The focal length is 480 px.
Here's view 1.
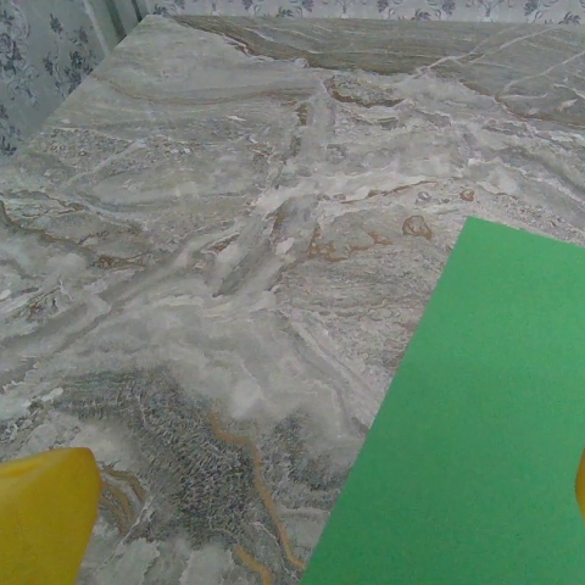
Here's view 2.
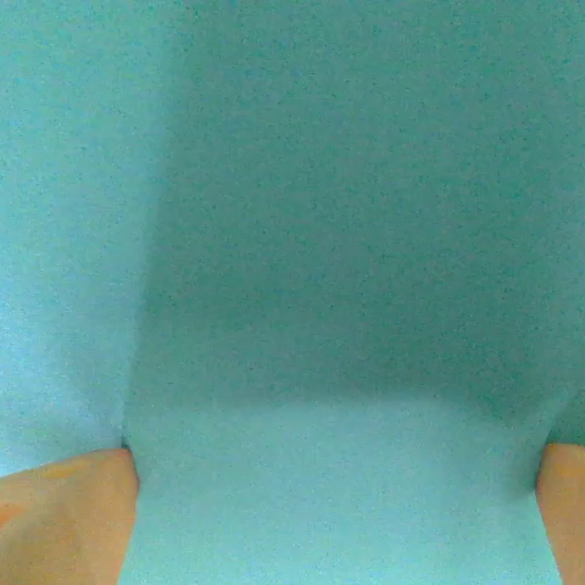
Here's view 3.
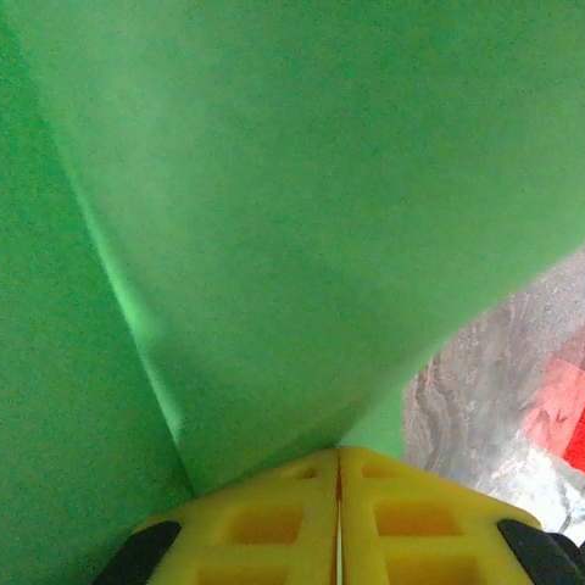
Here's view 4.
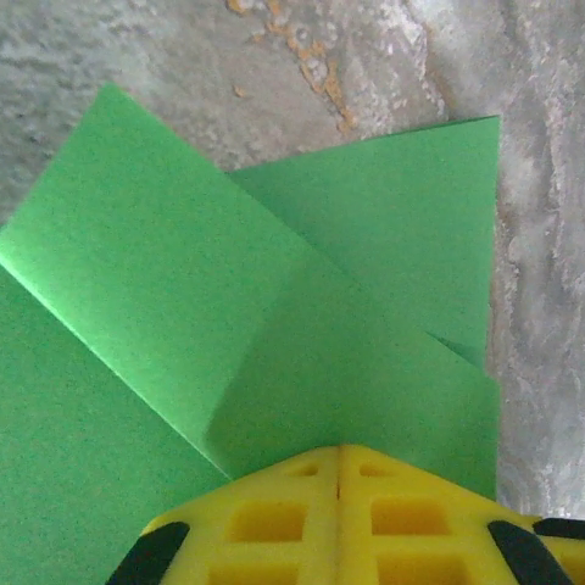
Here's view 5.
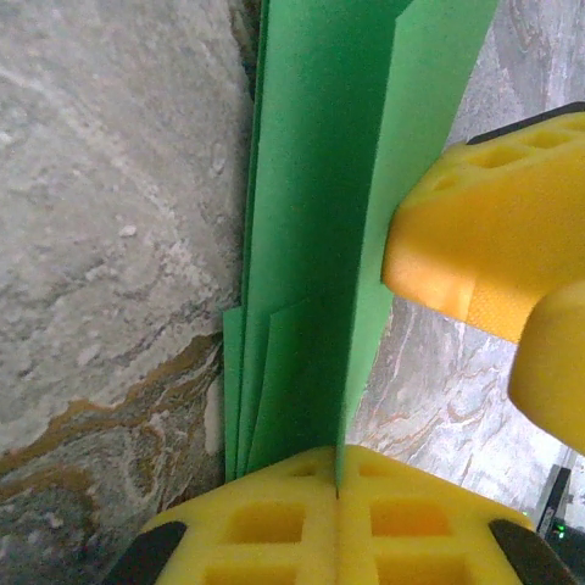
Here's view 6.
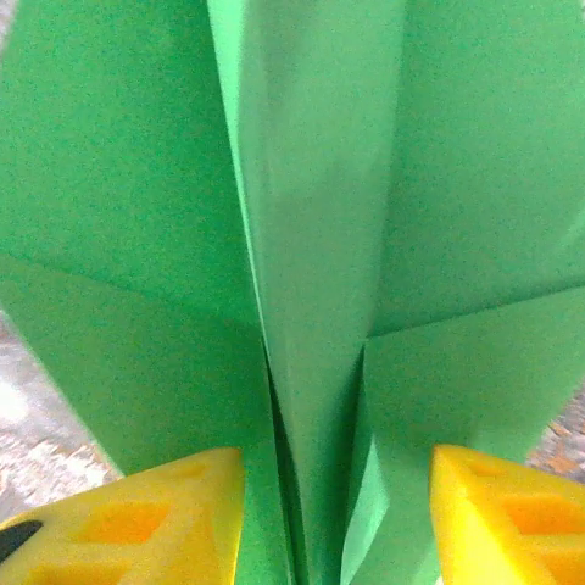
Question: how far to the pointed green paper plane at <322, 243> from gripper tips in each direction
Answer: Left by 0.002 m; up by 0.044 m; forward by 0.010 m

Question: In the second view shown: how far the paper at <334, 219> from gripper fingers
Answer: ~0.051 m

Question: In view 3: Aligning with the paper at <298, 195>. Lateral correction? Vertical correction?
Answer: Left by 0.005 m; up by 0.057 m

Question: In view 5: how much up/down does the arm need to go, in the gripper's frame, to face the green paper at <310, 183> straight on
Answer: Up by 0.054 m

